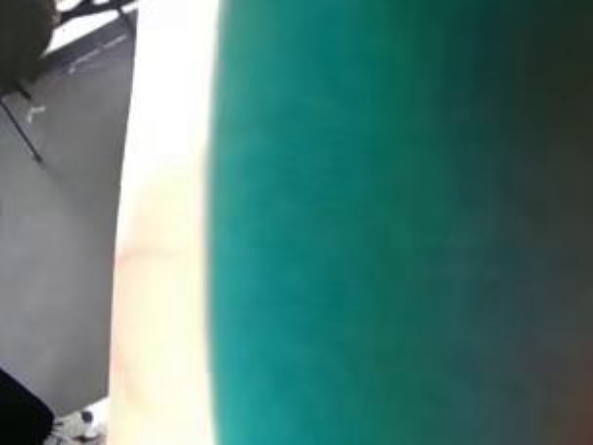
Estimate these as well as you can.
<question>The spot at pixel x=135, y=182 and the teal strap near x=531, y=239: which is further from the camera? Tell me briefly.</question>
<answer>The spot at pixel x=135, y=182, by depth.</answer>
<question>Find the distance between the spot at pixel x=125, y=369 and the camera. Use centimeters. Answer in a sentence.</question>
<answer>It's about 38 centimeters away.</answer>
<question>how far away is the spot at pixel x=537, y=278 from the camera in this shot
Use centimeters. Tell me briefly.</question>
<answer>Depth: 6 centimeters.</answer>
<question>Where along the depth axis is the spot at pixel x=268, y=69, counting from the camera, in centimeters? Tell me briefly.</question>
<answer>6 centimeters, roughly.</answer>
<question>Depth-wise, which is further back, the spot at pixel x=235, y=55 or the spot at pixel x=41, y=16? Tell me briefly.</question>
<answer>The spot at pixel x=41, y=16.</answer>
